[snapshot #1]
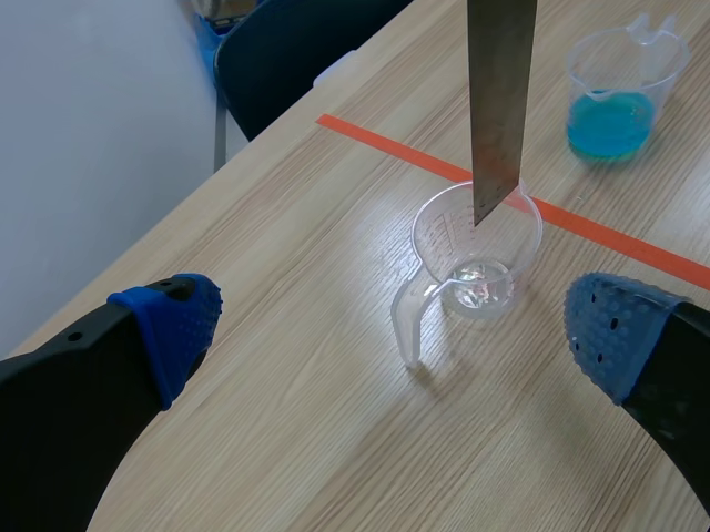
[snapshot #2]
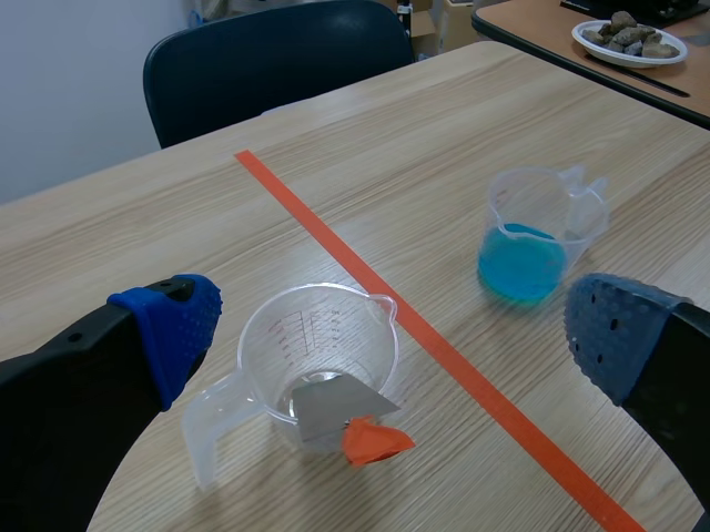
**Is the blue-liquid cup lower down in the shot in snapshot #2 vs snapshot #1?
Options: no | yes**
yes

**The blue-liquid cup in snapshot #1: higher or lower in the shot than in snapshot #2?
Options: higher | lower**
higher

